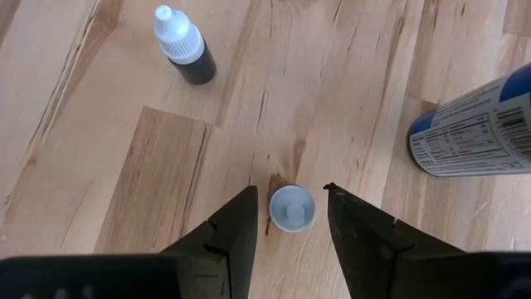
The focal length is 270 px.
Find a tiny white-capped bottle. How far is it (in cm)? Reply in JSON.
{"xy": [183, 45], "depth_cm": 10.8}
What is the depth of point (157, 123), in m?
0.140
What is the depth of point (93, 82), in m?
0.143
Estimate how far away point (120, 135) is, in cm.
13.9
